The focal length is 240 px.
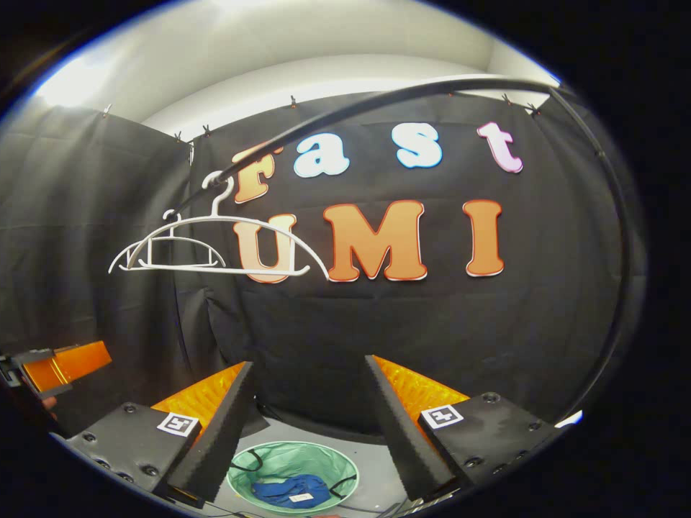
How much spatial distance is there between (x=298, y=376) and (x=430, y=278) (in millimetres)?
783

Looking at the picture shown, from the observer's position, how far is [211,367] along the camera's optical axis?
0.994 metres

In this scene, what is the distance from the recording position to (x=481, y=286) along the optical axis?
0.811 meters

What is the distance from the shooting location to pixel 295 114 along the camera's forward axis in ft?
3.125

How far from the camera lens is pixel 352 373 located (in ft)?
2.992

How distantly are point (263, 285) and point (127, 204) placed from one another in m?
0.823

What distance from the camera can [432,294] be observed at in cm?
85.3

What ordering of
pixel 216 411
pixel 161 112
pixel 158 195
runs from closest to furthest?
pixel 216 411 → pixel 158 195 → pixel 161 112

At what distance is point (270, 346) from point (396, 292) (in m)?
0.660

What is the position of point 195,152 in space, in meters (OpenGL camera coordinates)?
(-0.881, 0.772, -1.057)

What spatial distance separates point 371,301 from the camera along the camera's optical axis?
0.906 m

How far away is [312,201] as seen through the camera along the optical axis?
93.1 cm

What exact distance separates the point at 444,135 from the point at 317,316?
1064 mm

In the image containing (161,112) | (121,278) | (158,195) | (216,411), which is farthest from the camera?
(161,112)

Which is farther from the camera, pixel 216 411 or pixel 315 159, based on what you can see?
pixel 315 159

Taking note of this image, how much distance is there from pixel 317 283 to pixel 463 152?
908mm

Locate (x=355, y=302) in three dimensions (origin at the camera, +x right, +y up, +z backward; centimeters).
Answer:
(4.6, -19.8, -91.9)

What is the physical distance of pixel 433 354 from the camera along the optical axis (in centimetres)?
84.7

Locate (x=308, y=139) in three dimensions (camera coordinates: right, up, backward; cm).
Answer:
(-14.5, 62.9, -93.3)

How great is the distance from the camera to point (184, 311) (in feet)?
3.068

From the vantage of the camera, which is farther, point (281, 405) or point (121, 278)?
point (281, 405)

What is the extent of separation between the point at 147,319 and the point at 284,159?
3.473 ft

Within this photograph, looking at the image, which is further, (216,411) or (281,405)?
(281,405)
